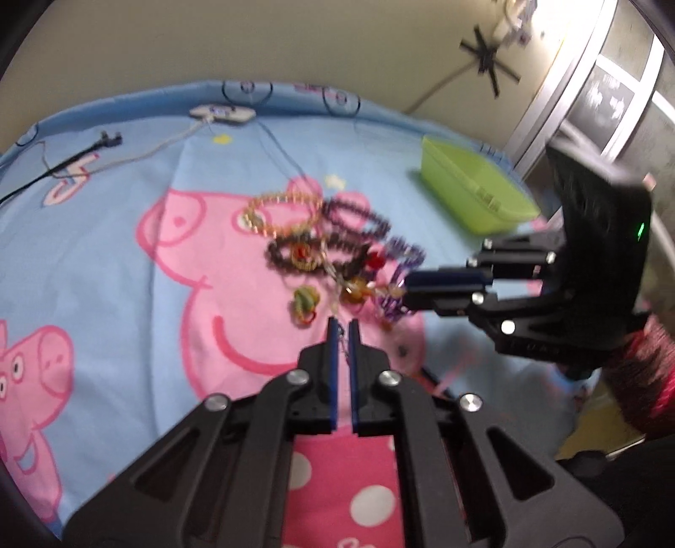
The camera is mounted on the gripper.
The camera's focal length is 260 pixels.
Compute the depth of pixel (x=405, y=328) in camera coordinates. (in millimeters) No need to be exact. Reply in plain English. The estimated depth of pixel (x=405, y=328) from the camera is 182 millimeters.
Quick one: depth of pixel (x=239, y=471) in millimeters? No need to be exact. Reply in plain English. The z-distance from the camera to pixel (x=239, y=471) is 40 millimeters.
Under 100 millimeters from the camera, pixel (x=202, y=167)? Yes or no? No.
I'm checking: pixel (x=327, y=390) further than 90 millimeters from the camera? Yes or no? No.
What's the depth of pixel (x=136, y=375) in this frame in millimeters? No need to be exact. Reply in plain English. The z-distance from the camera to pixel (x=136, y=375) is 103 millimeters.
